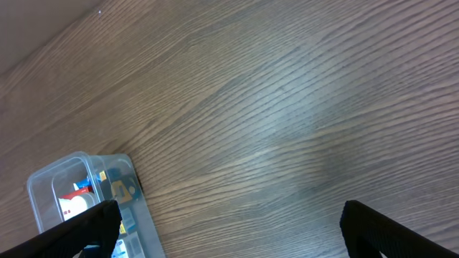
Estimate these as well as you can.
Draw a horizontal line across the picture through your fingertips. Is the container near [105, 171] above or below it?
Above.
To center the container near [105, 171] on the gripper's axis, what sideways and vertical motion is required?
188 mm left / 137 mm down.
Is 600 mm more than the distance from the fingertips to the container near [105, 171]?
Yes.
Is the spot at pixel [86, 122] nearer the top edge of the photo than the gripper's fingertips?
Yes.
